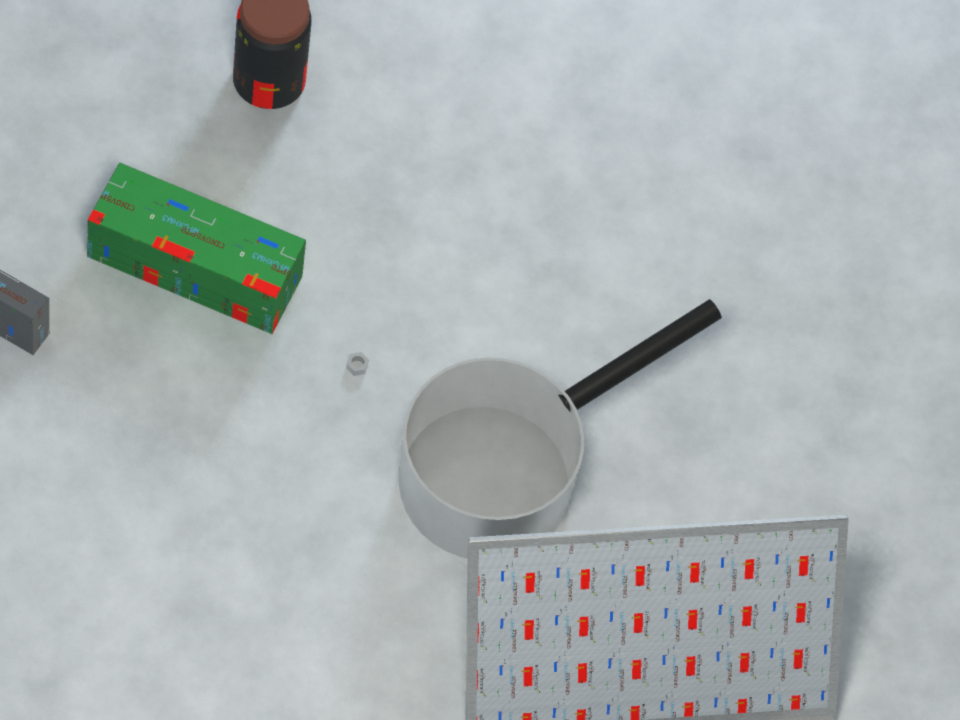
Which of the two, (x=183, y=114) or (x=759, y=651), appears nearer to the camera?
(x=759, y=651)

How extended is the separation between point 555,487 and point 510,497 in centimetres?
4.5

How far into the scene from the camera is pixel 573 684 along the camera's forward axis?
3.880 m

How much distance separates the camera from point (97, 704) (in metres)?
3.891

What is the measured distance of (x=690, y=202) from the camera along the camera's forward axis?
4.198 m

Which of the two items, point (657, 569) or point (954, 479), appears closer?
point (657, 569)

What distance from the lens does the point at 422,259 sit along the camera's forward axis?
414.1 centimetres

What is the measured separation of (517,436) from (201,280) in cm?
33.8

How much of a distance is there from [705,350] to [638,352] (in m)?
0.150

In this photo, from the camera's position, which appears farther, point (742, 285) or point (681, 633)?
point (742, 285)

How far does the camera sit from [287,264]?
404.0 cm

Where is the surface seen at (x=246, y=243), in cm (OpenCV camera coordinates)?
(-22.3, -11.1, 404.7)

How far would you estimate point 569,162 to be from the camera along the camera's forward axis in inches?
165.66

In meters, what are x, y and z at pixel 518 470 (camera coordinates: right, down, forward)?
(0.037, 0.105, 4.037)

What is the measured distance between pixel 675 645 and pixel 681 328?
31.5cm

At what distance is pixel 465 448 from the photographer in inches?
159.20

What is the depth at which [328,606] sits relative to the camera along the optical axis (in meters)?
3.958
